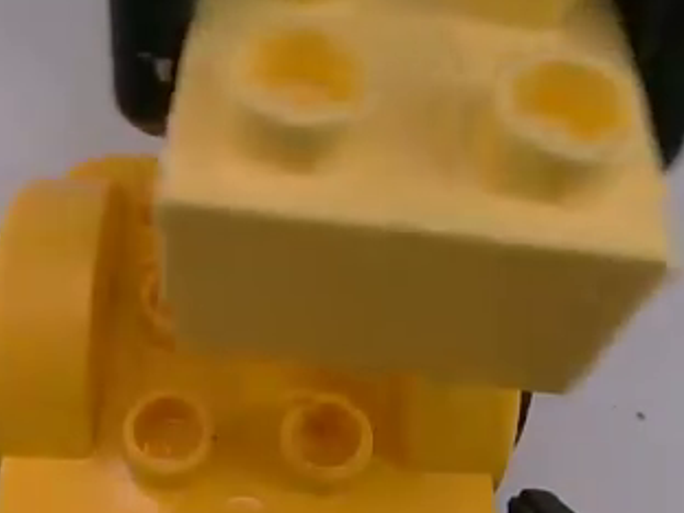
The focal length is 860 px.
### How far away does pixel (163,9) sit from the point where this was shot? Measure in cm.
Somewhere near 6.0 cm.

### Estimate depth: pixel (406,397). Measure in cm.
It's roughly 8.8 cm from the lens.

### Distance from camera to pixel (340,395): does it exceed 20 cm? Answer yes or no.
no

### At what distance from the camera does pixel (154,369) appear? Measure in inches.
3.5 in or so.

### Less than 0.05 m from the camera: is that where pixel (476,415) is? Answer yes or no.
no

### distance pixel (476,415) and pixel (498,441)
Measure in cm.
Just about 0.4 cm.

